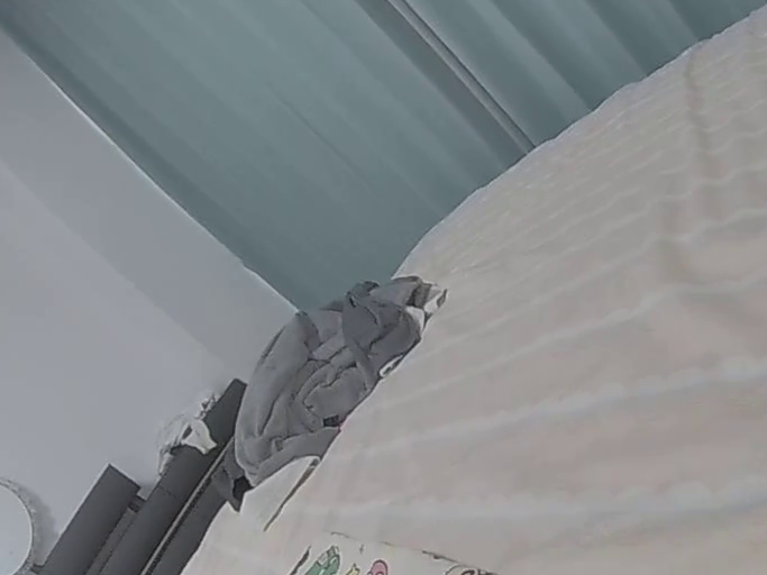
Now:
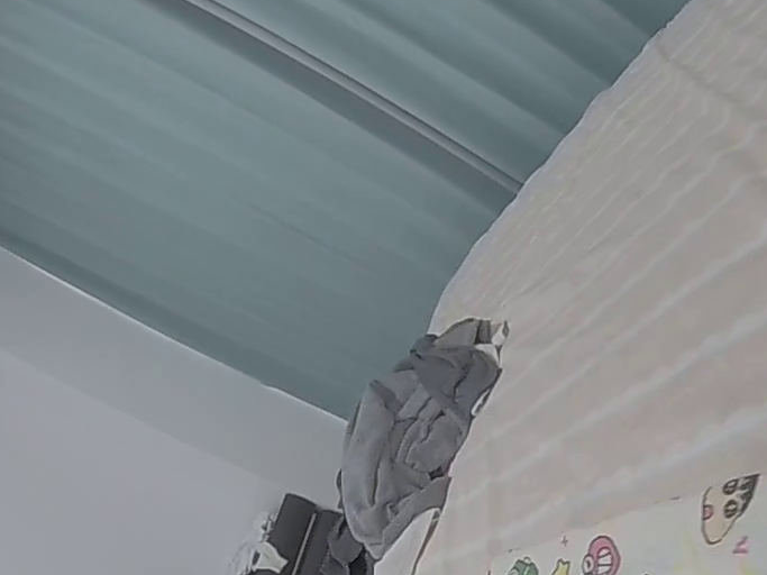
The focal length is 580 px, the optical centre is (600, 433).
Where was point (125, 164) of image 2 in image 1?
[166, 15]
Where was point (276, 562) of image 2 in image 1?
[205, 442]
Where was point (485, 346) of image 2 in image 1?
[416, 310]
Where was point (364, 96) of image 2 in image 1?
[408, 17]
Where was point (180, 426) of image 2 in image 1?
[151, 283]
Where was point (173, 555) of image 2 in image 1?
[110, 407]
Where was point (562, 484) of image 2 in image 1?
[391, 487]
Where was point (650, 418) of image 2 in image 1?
[470, 458]
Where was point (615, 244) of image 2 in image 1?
[548, 254]
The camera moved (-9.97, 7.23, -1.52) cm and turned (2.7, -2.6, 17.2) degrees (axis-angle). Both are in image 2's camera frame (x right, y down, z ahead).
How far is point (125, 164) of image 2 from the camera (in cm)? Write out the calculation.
In image 1: (166, 15)
Lens distortion: too large to triangulate
Depth by eye ≈ 155.7 cm
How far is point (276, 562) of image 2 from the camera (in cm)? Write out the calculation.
In image 1: (205, 442)
Lens distortion: too large to triangulate
Depth by eye ≈ 227.7 cm
